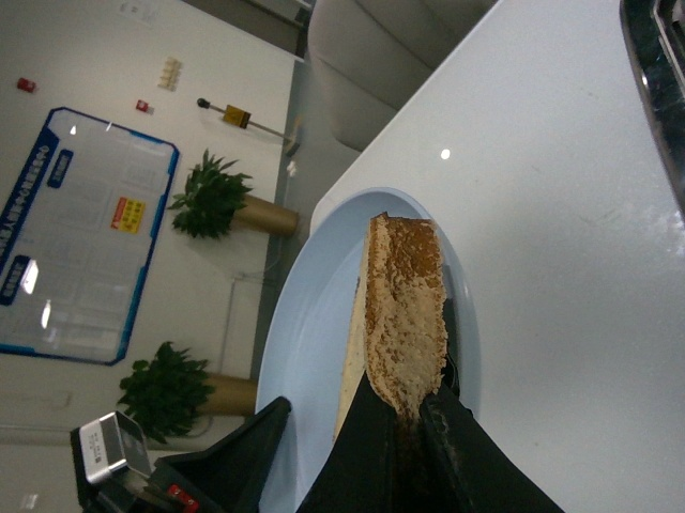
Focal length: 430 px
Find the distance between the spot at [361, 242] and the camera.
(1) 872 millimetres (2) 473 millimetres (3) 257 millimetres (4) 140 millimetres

3

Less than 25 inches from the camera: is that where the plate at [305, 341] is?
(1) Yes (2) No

1

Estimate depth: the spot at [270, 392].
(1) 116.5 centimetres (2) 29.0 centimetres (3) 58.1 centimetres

2

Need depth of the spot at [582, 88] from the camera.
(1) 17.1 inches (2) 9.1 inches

1

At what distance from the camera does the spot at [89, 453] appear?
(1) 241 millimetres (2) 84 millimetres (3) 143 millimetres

1

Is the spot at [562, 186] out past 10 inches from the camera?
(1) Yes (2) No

1

